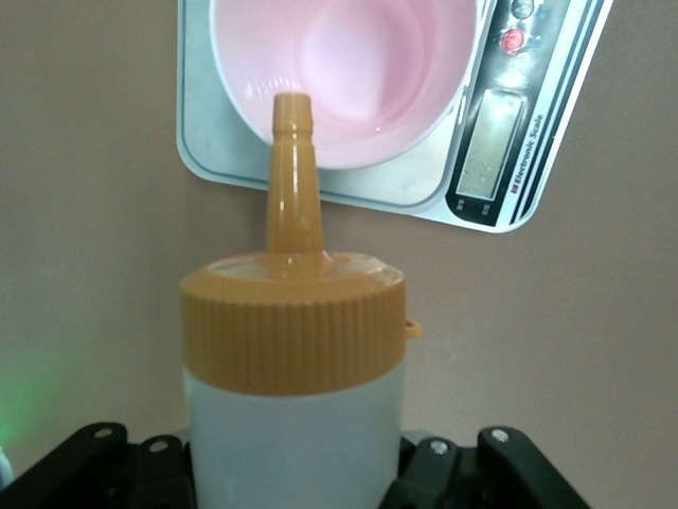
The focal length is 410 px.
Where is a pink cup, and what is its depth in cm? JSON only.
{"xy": [379, 66], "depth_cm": 19.3}
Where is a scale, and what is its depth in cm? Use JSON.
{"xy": [477, 174], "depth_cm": 22.2}
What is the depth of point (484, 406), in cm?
29.8
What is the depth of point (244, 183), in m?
0.222
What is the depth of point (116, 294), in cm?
30.1
